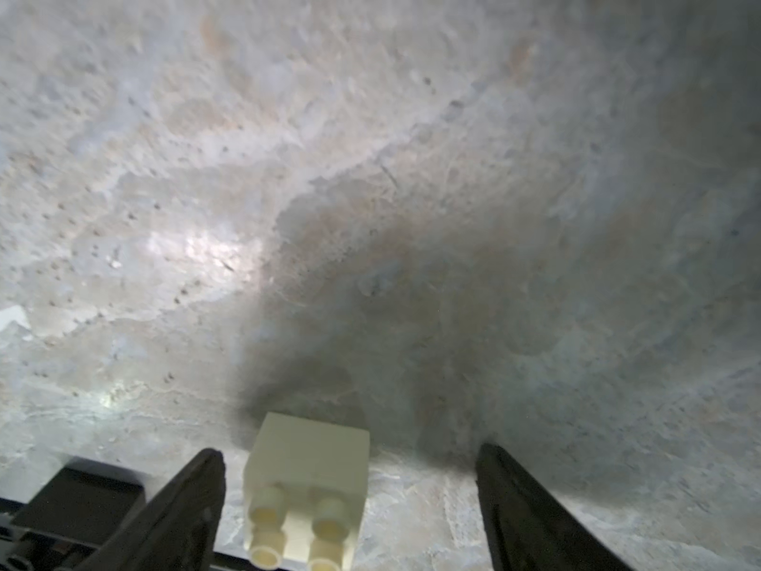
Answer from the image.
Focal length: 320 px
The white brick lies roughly 0.7 inches from the fingertips.
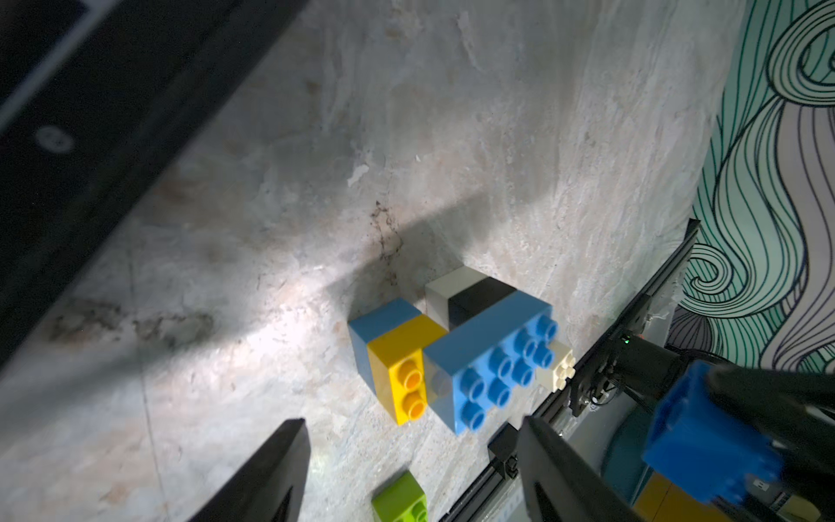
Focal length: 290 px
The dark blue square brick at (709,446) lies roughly 4.1 inches from the fingertips.
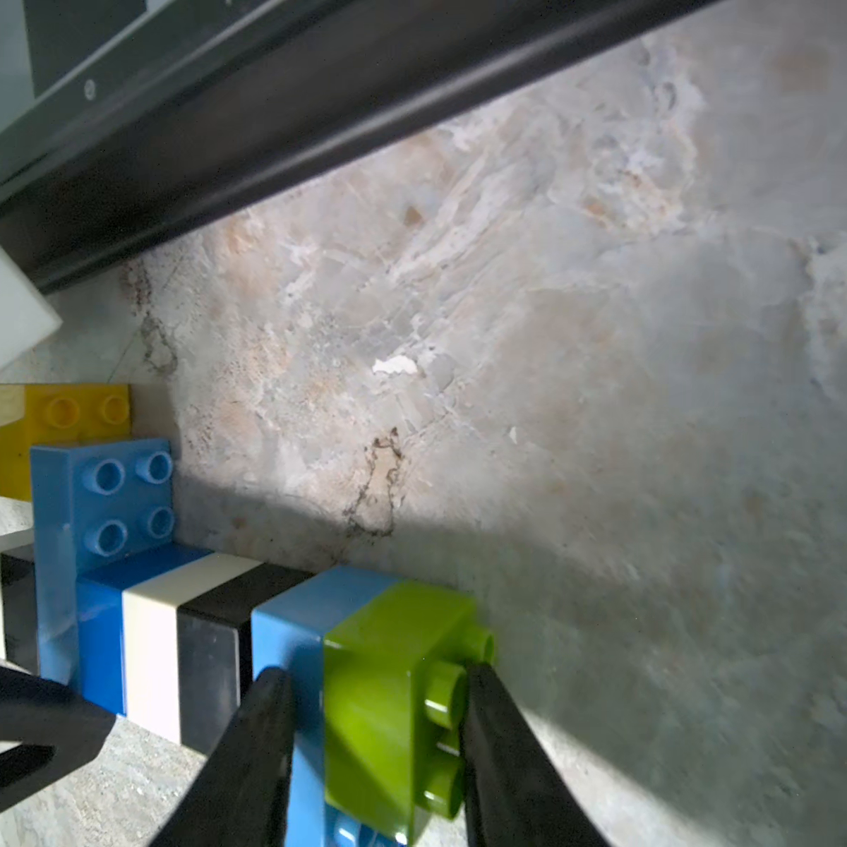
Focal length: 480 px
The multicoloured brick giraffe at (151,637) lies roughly 2.0 inches from the fingertips.
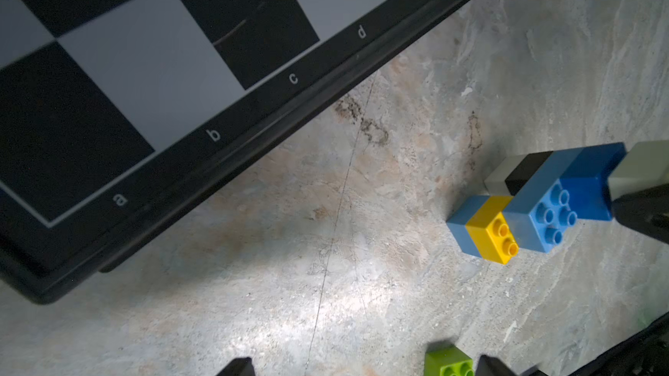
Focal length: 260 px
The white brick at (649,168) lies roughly 7.2 inches from the fingertips.
